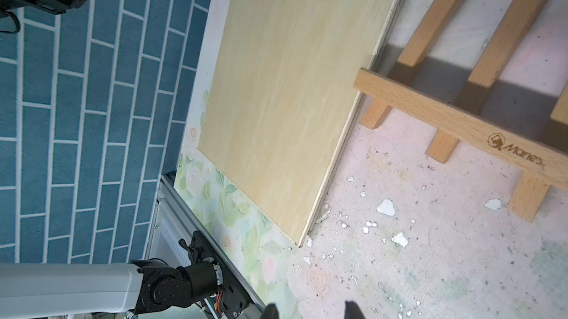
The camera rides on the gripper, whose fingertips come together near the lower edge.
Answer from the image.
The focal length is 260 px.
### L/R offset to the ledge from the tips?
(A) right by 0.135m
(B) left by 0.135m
A

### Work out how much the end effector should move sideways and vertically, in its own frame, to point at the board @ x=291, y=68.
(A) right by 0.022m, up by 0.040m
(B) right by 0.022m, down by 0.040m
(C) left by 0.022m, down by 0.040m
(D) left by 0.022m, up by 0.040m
D

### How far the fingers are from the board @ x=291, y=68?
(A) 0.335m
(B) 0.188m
A

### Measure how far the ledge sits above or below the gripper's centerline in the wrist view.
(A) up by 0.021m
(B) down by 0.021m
A

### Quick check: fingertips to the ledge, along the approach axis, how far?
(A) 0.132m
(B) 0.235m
A

